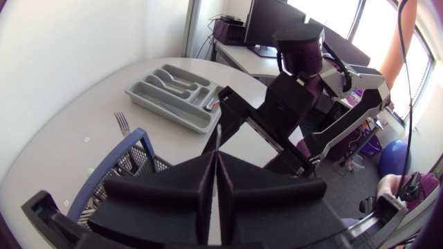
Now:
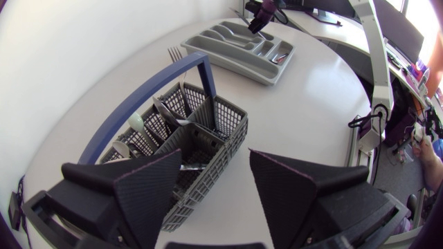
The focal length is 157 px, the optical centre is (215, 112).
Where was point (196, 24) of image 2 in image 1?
[141, 63]
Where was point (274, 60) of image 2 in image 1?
[209, 106]
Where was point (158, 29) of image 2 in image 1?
[105, 68]
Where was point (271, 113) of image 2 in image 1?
hidden
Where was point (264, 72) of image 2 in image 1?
[198, 120]
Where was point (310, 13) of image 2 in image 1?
[252, 48]
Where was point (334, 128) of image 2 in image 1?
[263, 165]
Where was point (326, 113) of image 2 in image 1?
[255, 153]
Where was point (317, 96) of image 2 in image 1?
[247, 138]
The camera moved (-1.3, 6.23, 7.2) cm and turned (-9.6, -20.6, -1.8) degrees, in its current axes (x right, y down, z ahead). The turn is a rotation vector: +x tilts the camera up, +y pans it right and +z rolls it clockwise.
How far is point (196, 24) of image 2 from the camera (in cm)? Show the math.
Same point in image 1: (141, 63)
Lens distortion: too large to triangulate
Estimated depth ≈ 77.8 cm
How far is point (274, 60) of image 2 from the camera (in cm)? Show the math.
Same point in image 1: (209, 106)
Lens distortion: too large to triangulate
Estimated depth ≈ 51.1 cm
